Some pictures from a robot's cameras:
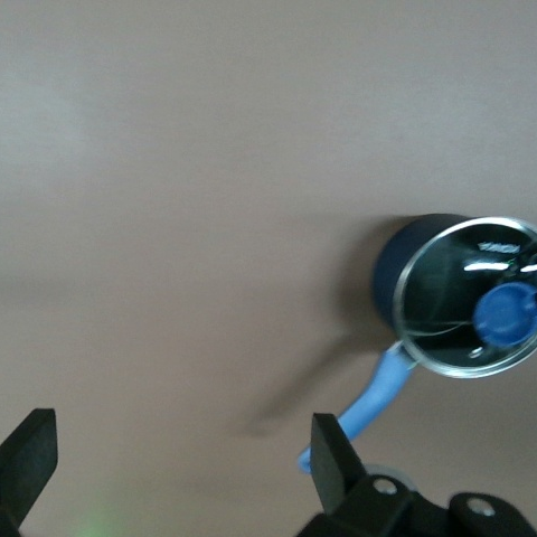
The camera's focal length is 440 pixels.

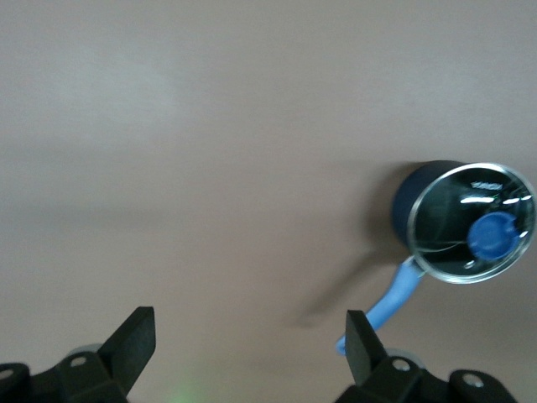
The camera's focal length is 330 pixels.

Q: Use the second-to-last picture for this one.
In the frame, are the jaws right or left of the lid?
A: left
